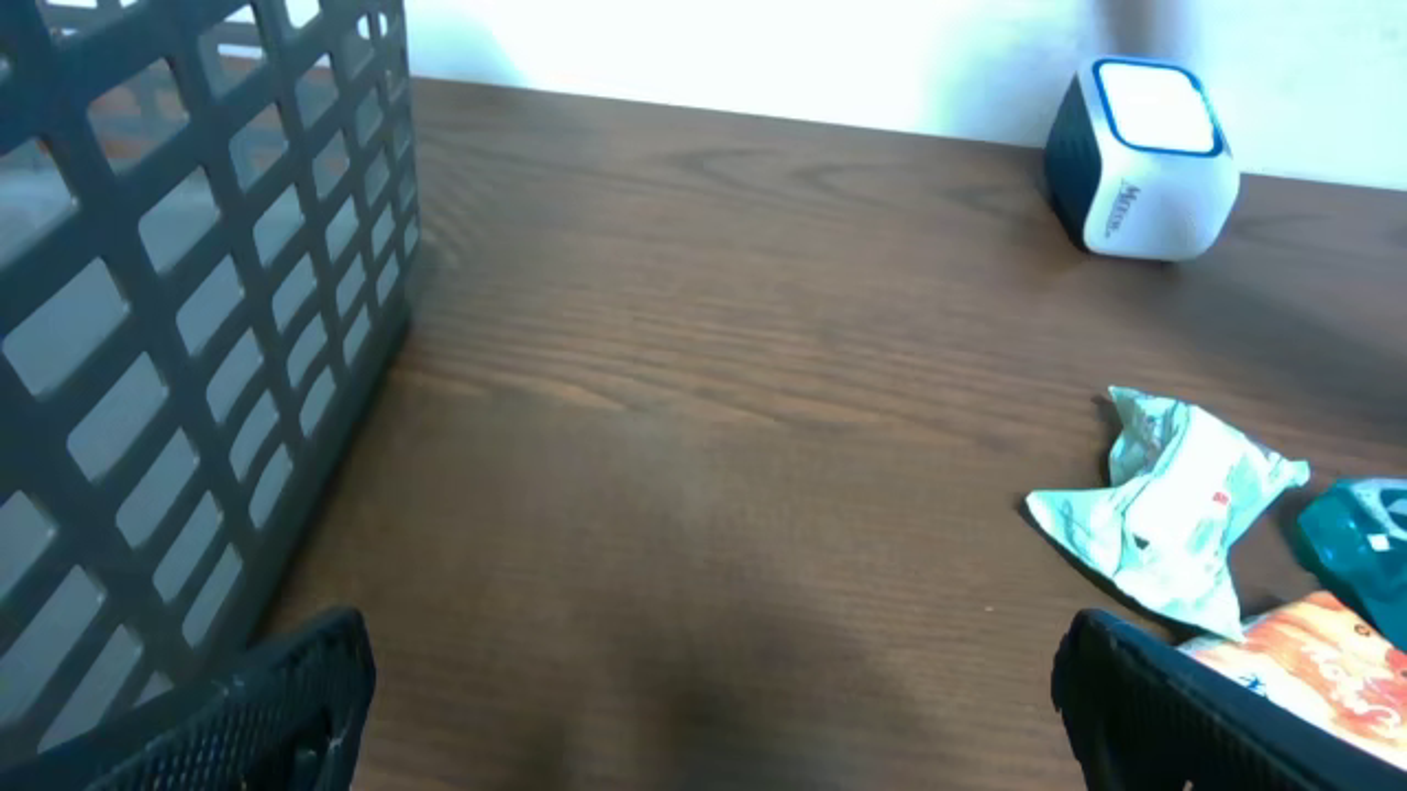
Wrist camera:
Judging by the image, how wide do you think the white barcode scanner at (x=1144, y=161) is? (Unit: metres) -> I'd put it at 0.12 m.
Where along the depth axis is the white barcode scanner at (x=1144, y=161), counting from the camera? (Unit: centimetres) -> I'd estimate 42 cm.
